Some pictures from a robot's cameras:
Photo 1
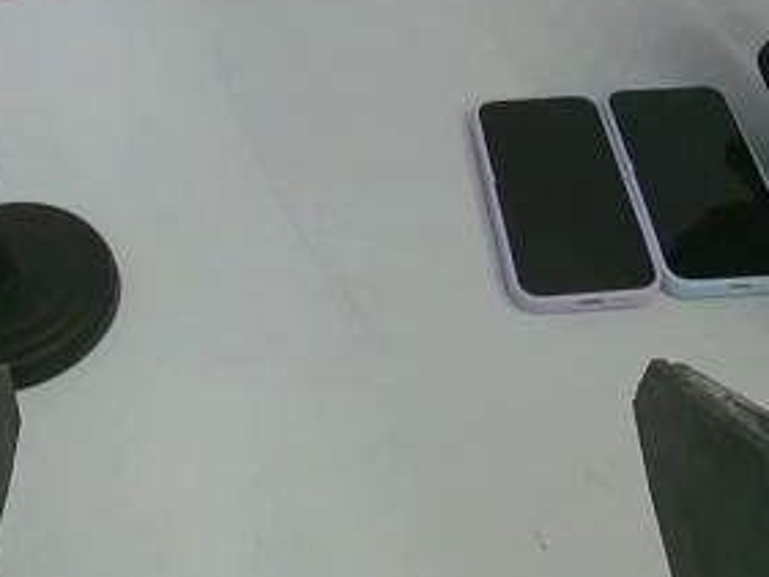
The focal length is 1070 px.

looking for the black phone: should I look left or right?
right
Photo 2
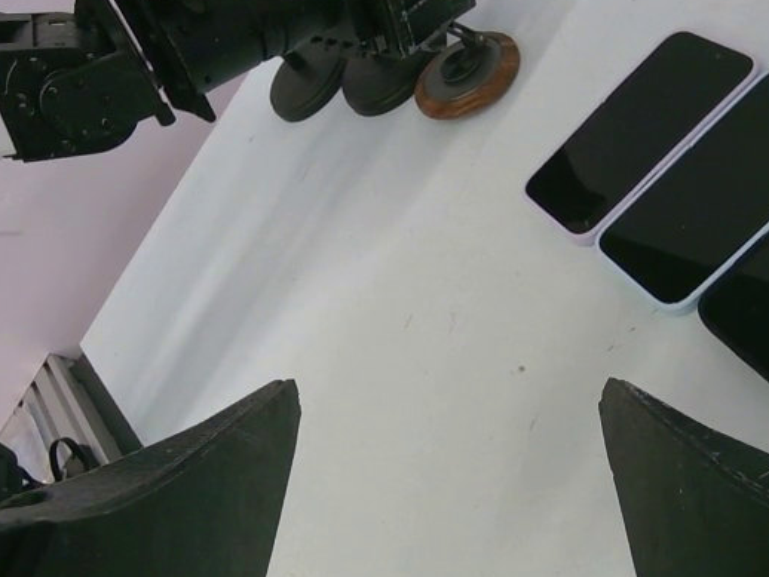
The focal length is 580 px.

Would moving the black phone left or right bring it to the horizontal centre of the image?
left
